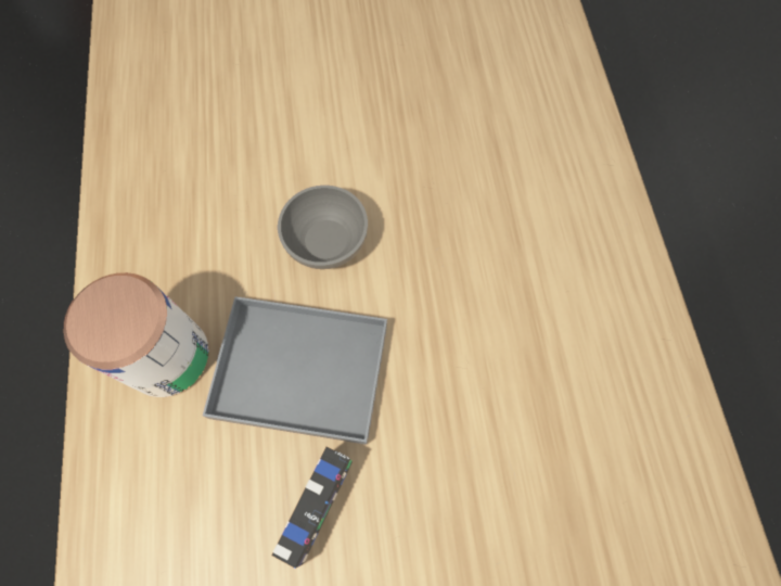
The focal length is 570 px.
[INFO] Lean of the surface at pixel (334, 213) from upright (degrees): 49 degrees
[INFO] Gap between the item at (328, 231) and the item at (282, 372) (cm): 3.6 centimetres
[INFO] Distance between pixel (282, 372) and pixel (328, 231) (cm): 14.3 centimetres
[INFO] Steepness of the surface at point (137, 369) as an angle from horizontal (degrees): 90 degrees
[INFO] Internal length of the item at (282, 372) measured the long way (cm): 13.5 centimetres
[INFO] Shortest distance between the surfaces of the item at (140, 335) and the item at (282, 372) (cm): 1.3 centimetres
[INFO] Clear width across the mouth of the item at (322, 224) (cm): 7.6 centimetres
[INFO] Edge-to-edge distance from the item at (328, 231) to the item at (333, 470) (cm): 15.7 centimetres
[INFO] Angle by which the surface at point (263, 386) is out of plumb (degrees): 90 degrees
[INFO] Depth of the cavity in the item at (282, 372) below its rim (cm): 1.6 centimetres
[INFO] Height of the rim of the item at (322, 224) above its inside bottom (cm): 3.1 centimetres
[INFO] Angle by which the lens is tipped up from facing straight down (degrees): 21 degrees
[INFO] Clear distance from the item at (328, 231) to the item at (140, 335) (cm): 10.1 centimetres
